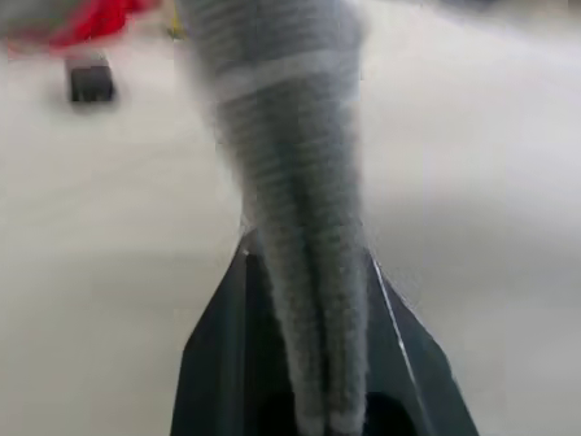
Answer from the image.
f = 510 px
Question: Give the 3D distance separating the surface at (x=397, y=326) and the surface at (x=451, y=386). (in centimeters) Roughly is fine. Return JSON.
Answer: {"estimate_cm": 1}

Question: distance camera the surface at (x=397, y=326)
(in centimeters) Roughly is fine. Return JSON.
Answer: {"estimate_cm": 7}

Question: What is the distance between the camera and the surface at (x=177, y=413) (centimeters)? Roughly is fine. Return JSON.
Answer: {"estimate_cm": 6}

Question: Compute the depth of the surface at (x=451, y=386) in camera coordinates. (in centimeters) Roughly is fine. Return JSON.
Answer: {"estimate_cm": 7}

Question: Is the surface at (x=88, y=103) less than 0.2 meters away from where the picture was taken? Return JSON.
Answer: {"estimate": false}

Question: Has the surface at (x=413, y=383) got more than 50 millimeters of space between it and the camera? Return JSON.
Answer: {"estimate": true}

